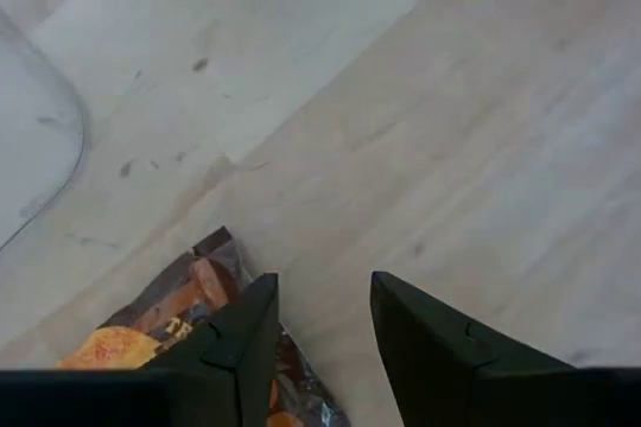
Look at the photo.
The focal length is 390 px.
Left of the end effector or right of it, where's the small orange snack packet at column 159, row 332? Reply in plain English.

Left for the small orange snack packet at column 159, row 332.

